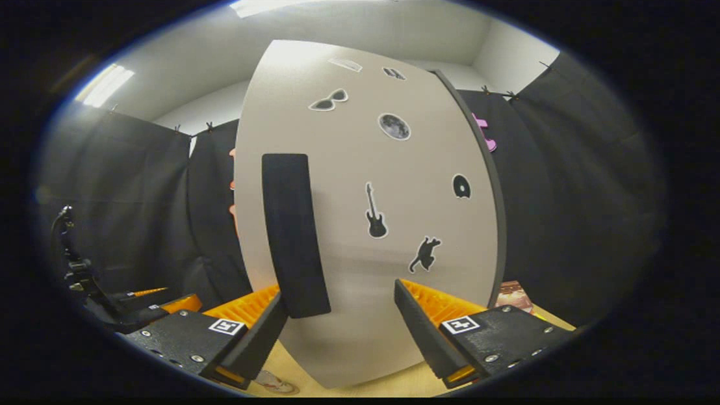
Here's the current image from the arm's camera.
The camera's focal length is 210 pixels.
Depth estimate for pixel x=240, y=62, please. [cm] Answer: 132.6
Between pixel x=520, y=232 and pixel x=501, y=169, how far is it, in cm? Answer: 33.6
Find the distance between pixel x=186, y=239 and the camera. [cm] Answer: 65.6
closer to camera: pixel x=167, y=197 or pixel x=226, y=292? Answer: pixel x=167, y=197
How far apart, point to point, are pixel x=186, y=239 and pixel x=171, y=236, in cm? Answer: 8.8
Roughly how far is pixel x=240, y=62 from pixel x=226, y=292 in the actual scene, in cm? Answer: 221.9
